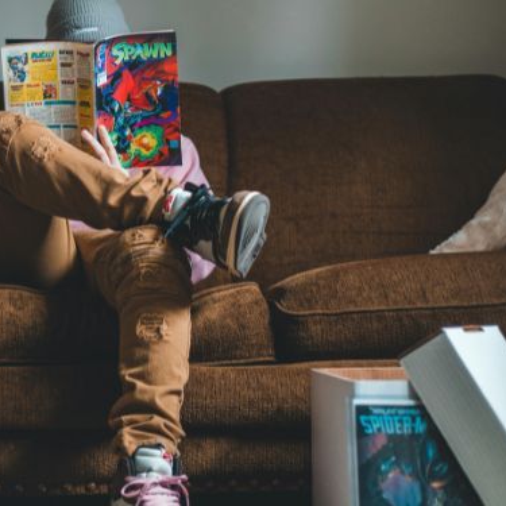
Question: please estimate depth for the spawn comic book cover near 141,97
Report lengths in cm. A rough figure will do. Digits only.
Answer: 266

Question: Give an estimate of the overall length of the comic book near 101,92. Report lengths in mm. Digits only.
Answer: 376

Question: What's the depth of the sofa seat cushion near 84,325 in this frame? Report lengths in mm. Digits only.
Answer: 2333

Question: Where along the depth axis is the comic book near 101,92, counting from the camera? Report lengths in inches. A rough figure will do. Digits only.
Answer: 105

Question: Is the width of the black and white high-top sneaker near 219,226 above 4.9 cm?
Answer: yes

